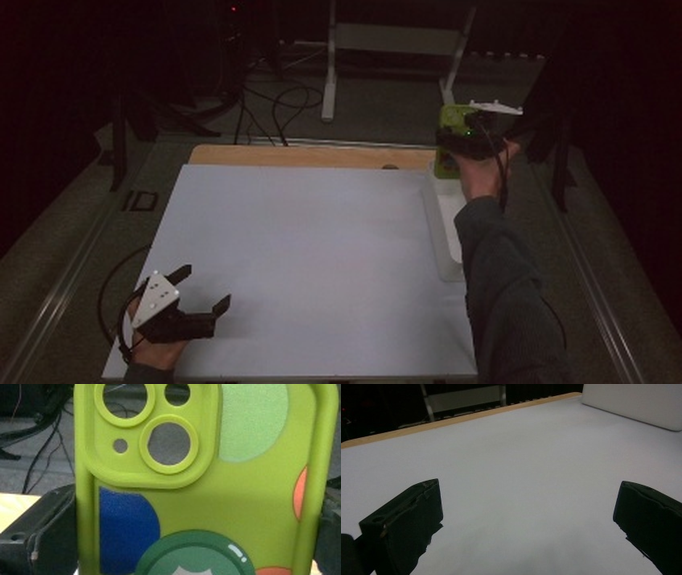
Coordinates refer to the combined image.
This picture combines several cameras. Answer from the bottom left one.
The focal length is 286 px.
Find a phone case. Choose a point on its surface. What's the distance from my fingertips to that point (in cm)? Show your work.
Where the fingertips would meet: pixel (187, 507), depth: about 11.2 cm
Phone case: pixel (202, 491), depth: about 8.1 cm
Ahead = object depth - fingertip depth = 8.1 - 11.2 = -3.1 cm
Right of the fingertips: about 0.2 cm
Down from the fingertips: about -0.7 cm
Total distance = sqrt(ahead^2 + right^2 + down^2) = sqrt((-3.1)^2 + 0.2^2 + (-0.7)^2) = 3.2 cm
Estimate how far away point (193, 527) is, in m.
0.082
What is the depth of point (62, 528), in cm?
7.5
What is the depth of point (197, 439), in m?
0.076
